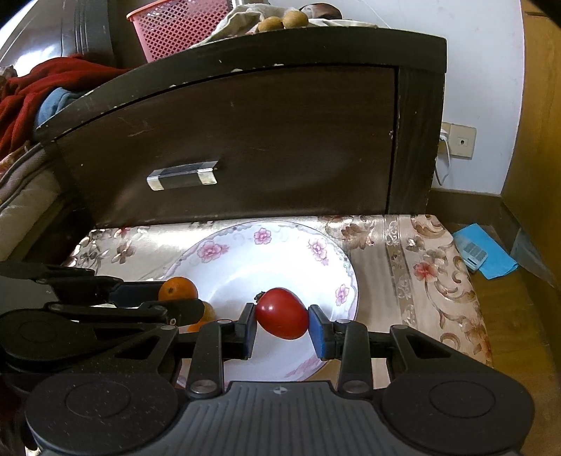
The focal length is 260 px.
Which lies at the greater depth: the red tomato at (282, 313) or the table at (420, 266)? The farther one is the table.
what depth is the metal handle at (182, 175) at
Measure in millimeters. Looks like 263 mm.
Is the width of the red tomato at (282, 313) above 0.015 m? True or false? True
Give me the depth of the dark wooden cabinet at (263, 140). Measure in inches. Its depth is about 9.6 in.
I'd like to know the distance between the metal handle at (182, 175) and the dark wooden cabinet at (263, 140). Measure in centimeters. My estimate is 9.6 cm.
